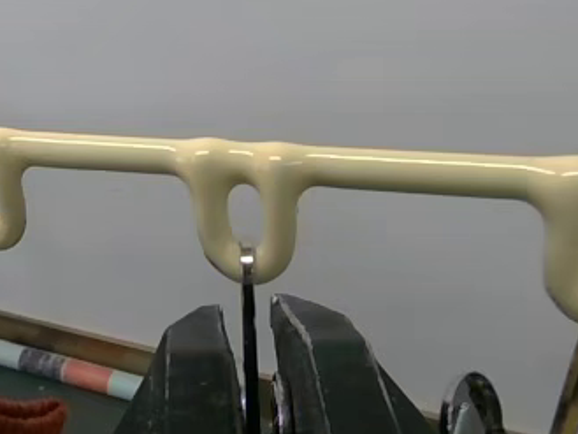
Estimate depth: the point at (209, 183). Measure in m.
0.106
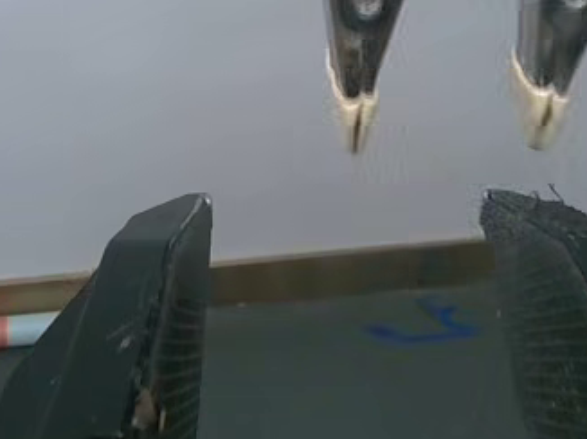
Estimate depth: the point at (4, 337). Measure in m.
1.041
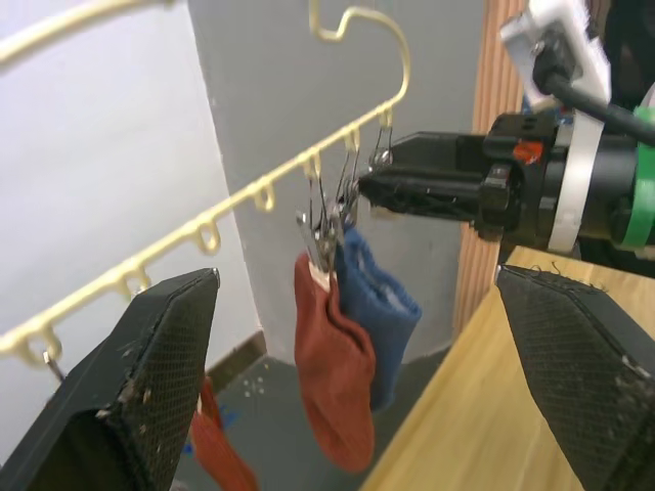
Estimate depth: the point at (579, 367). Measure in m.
0.071
